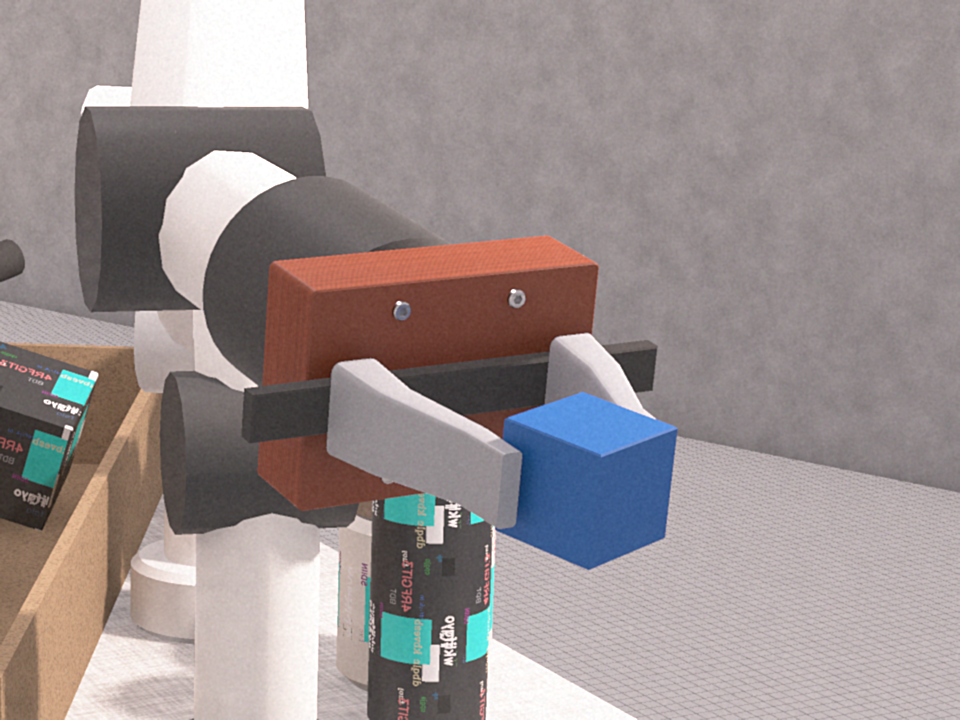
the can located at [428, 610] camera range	113.8 cm
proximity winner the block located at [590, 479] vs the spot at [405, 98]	the block located at [590, 479]
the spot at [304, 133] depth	80.1 cm
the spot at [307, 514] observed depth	101.2 cm
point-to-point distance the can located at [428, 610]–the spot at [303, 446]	47.6 cm
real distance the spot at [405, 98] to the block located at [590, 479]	439.4 cm
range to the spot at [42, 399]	143.8 cm
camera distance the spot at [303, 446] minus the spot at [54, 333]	-473.9 cm
